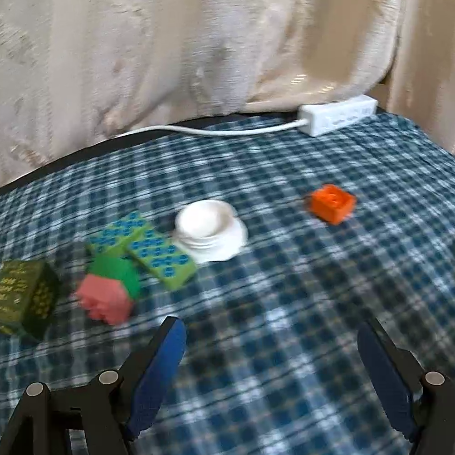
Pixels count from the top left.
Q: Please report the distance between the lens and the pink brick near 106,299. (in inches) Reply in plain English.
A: The camera sees the pink brick near 106,299 at a depth of 6.5in.
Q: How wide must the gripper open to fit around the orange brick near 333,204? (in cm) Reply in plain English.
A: The physical width of the orange brick near 333,204 comes out to 4.6cm.
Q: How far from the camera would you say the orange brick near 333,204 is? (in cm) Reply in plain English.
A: From where the picture was taken, the orange brick near 333,204 is about 26.3cm away.
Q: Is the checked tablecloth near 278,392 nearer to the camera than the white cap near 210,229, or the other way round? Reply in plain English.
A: In the comparison between the white cap near 210,229 and the checked tablecloth near 278,392, the closer to the camera is the checked tablecloth.
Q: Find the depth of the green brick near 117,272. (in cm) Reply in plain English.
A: Along the camera's viewing axis, the green brick near 117,272 is 18.1cm out.
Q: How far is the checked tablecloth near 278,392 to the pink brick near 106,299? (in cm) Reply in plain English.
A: The real-world distance between the checked tablecloth near 278,392 and the pink brick near 106,299 is approximately 13.1cm.
